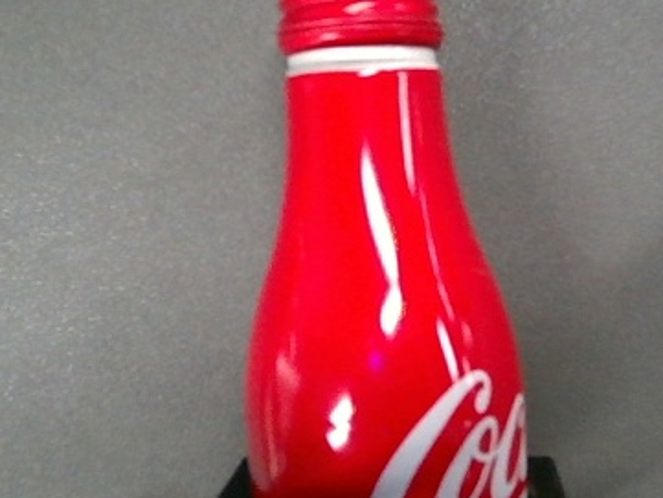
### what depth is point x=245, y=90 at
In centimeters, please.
15.7

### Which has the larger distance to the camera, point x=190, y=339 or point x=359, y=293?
point x=190, y=339

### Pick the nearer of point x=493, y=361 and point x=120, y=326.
point x=493, y=361

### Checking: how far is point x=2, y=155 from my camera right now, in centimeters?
16.6

